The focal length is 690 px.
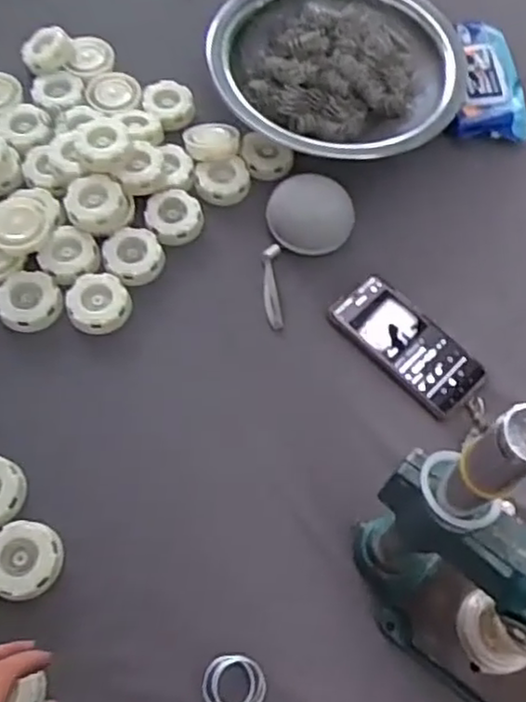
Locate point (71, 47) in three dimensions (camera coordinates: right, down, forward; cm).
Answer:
(-28.8, -45.5, 102.8)

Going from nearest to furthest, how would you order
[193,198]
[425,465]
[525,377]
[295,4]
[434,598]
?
[425,465], [434,598], [525,377], [193,198], [295,4]

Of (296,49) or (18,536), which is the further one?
(296,49)

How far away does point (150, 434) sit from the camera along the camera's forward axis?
0.764 meters

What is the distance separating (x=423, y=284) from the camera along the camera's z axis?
0.805 meters

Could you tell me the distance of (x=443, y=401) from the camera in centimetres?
75.2

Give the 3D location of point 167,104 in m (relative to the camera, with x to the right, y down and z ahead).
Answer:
(-0.136, -0.353, 0.979)

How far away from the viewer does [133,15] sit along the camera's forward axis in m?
1.068

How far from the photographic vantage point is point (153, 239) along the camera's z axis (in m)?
0.881

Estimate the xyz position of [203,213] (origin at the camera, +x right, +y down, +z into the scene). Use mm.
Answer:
(-76, -179, 891)

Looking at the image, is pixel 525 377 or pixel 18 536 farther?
pixel 525 377

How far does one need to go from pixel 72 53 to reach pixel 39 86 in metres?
0.070

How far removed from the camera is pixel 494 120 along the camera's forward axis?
35.59 inches

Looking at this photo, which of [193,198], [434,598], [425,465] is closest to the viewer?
[425,465]

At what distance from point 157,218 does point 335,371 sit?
12.27 inches

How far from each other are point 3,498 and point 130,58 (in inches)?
26.73

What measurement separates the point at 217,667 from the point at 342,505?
0.204 meters

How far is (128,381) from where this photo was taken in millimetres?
798

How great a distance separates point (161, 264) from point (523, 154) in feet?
1.677

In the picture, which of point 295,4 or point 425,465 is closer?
point 425,465

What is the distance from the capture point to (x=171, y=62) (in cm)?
105.7

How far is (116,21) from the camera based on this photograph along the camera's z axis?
1055mm

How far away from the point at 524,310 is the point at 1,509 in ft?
1.991
